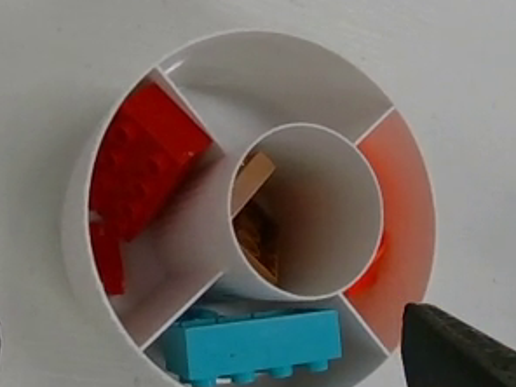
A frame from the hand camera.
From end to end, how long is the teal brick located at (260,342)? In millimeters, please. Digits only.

70

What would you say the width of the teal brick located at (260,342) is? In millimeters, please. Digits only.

26

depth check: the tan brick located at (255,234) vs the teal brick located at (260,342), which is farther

tan brick

